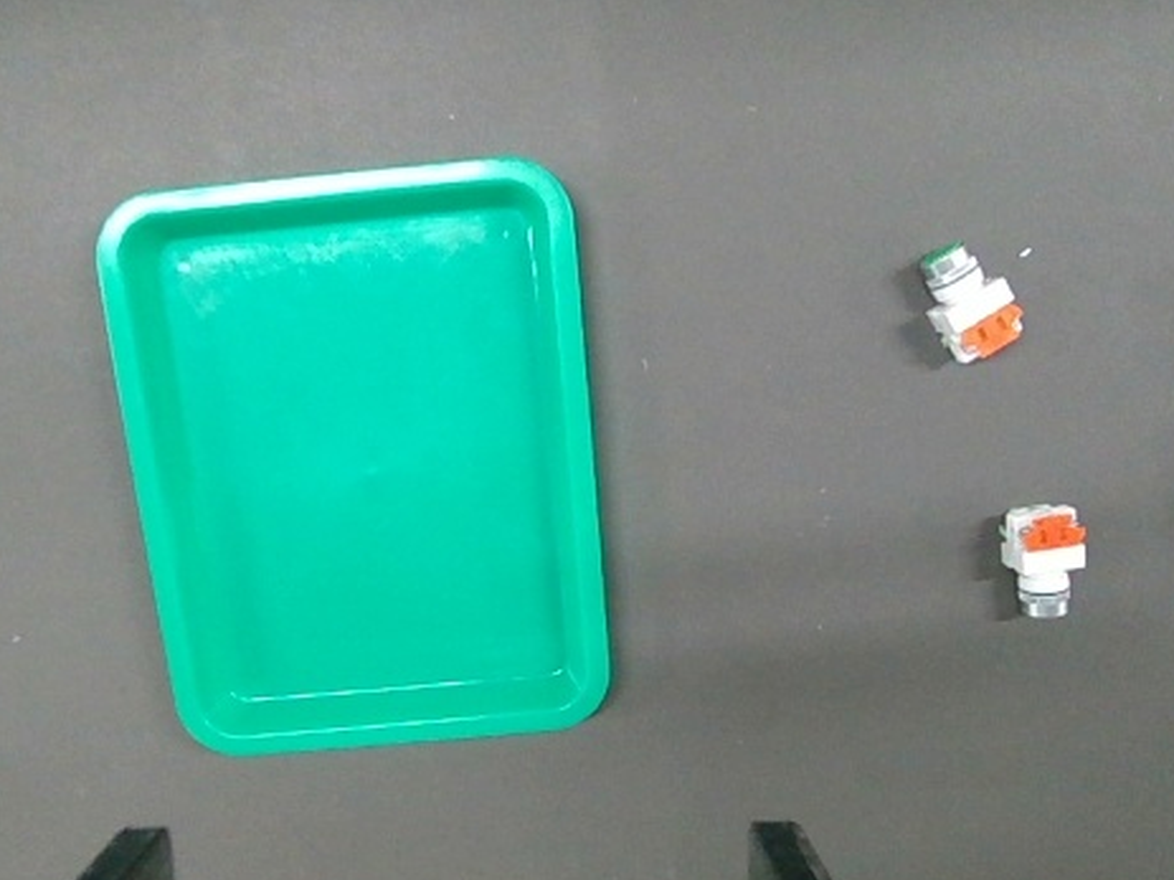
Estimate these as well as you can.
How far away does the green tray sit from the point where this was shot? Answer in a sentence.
Measured from the camera, the green tray is 57.5 cm away.

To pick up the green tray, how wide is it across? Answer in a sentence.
The green tray is roughly 26.1 cm across.

